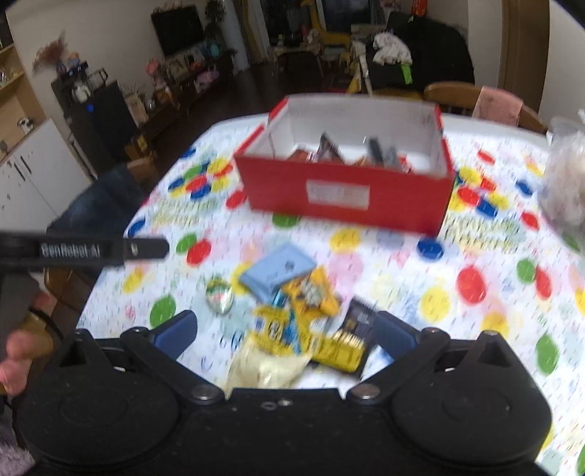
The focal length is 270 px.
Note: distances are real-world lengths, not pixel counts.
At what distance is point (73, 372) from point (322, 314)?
240 mm

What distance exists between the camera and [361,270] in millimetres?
322

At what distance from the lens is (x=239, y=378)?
23.2 cm

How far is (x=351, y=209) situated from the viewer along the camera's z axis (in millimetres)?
348

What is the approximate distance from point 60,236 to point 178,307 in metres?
0.247

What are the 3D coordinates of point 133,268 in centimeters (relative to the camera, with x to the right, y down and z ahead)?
(-25.4, 3.1, 40.0)

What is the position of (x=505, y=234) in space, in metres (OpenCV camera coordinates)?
(0.322, -0.022, 0.305)

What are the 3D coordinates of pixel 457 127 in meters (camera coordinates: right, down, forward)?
(0.398, -0.284, 0.495)

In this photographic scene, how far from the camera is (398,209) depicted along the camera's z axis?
316 mm

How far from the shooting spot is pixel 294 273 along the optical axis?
0.319 metres

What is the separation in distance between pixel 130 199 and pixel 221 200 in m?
0.345

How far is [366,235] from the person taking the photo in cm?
35.4

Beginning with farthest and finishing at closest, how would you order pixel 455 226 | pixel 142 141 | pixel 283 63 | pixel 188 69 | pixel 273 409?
pixel 283 63 → pixel 188 69 → pixel 142 141 → pixel 455 226 → pixel 273 409

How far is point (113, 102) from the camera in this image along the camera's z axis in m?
1.717

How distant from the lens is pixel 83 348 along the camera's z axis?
2.56 inches

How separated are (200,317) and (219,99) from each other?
3384 millimetres

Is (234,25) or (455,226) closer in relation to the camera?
(455,226)

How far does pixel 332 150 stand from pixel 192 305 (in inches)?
13.03

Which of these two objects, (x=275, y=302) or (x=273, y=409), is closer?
(x=273, y=409)

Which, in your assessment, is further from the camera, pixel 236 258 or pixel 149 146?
pixel 149 146

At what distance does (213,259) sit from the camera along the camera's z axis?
37.8cm

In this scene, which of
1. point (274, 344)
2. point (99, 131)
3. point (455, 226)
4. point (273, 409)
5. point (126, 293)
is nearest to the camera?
point (273, 409)

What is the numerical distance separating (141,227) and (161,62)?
337.9 centimetres
